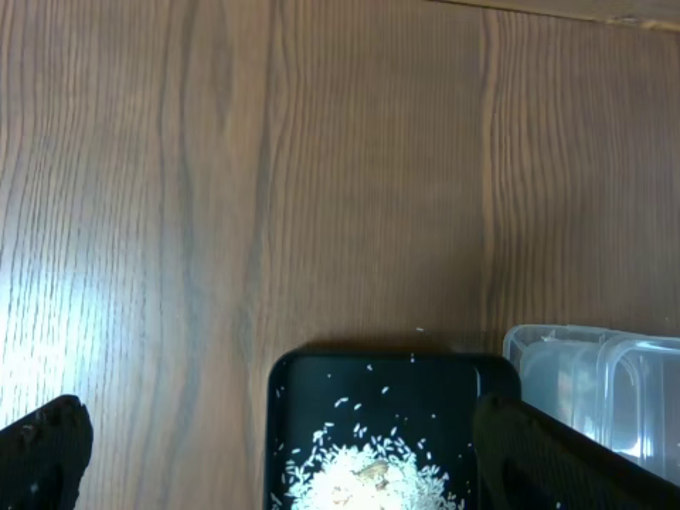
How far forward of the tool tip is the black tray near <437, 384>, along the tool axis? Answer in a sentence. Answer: Along the tool axis, the black tray near <437, 384> sits beyond the tool tip by 22 centimetres.
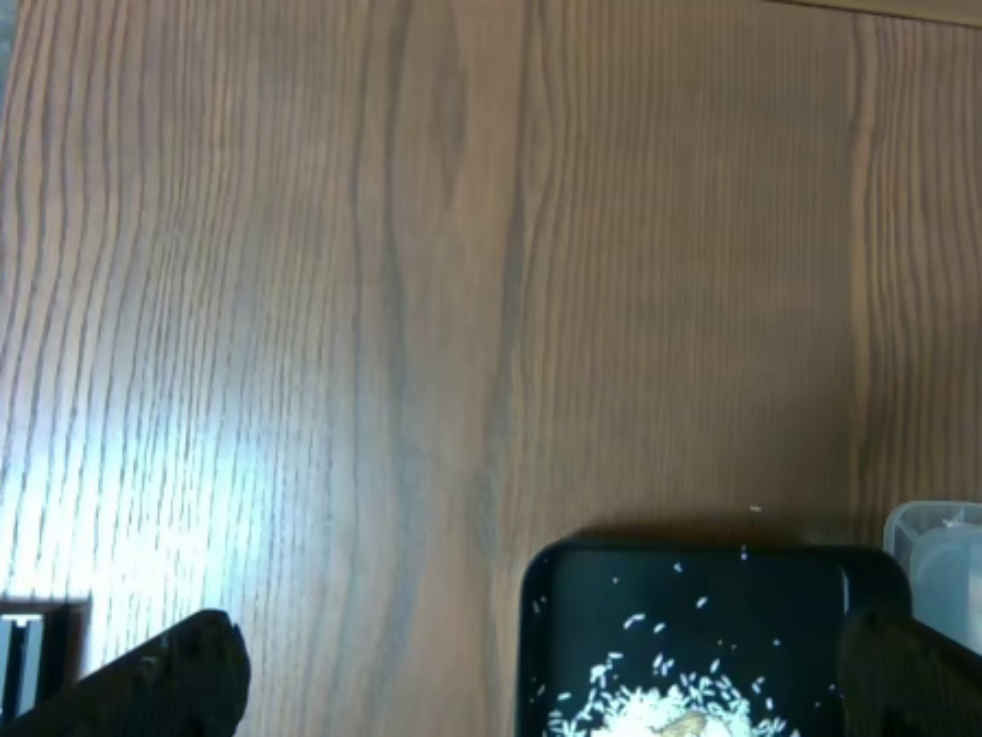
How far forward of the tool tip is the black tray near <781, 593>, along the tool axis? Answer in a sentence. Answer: Along the tool axis, the black tray near <781, 593> sits beyond the tool tip by 22 centimetres.
